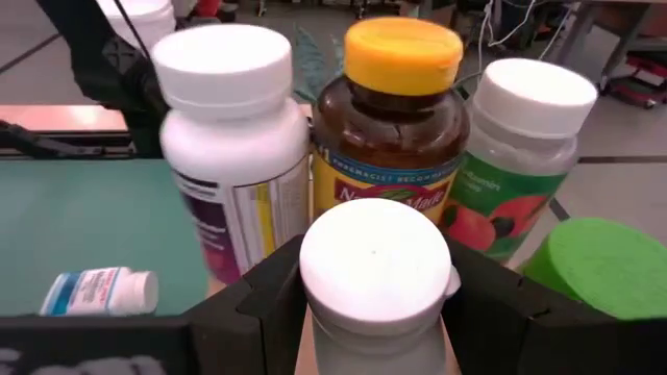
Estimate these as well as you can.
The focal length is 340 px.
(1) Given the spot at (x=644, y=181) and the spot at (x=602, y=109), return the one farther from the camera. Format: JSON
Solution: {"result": "spot at (x=602, y=109)"}
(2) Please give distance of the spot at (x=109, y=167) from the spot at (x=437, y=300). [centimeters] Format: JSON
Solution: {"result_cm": 53}
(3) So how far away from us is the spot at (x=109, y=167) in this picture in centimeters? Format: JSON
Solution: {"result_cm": 48}
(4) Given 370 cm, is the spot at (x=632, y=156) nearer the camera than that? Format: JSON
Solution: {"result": true}
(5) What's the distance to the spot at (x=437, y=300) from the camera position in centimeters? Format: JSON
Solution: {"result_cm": 8}
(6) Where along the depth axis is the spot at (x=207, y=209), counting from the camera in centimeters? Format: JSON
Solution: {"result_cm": 14}
